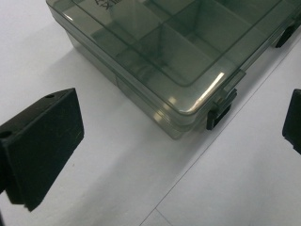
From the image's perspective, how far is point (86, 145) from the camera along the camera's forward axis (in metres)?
0.153

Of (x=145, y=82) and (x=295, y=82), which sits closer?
(x=145, y=82)

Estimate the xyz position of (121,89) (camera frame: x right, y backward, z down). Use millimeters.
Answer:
(-23, -168, -19)

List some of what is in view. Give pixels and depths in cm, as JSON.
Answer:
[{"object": "box", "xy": [172, 42], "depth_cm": 14.8}, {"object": "black latch", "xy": [219, 113], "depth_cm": 13.8}]

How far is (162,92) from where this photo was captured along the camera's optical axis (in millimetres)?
120

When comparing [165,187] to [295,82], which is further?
[295,82]

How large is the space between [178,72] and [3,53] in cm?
15.5

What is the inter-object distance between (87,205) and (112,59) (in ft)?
0.313

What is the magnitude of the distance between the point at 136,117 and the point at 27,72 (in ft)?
0.327

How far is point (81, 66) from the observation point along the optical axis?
0.182m

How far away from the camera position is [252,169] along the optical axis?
0.146 m

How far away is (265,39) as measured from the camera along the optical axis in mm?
141

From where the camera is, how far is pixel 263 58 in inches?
7.45

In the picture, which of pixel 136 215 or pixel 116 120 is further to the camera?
pixel 116 120

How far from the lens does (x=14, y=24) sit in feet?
0.653

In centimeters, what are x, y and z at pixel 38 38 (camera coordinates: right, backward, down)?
(-10.1, -19.3, -6.7)

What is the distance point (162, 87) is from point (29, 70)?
12.3cm

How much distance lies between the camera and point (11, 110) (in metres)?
0.163
